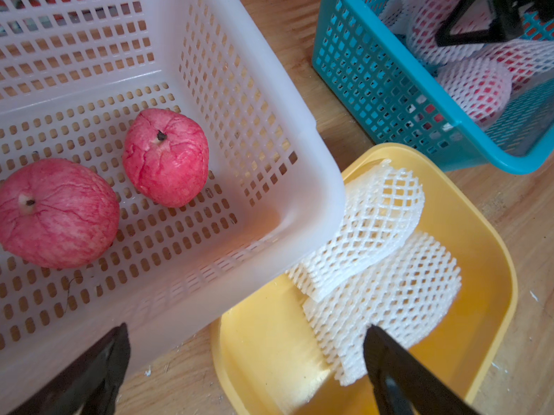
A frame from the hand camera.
What planar move lines the claw up with the teal basket @ (382, 84), no forward motion?
right: 13.4 cm; up: 8.1 cm
Does the hand have to go higher or lower in its camera image to point at the yellow tray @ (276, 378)?
down
Along the gripper's pointing direction, how far is the fingertip plane from the teal basket @ (382, 84)?
approximately 19.7 cm
How far would my fingertips travel in a straight line to get to the white basket @ (23, 95)?
approximately 27.6 cm
How much farther forward along the gripper's pointing direction is the yellow tray than the fingertips?
approximately 5.1 cm
Does the yellow tray sit on the left-hand side of the gripper in this picture?
nope
